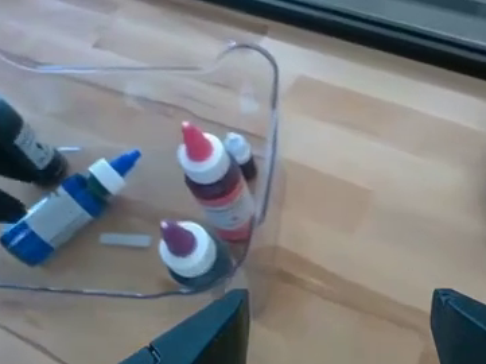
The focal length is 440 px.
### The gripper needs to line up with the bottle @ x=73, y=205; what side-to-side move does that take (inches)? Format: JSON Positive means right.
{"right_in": -7.5}

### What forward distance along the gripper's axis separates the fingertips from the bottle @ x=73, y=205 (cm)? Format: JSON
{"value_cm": 22.7}

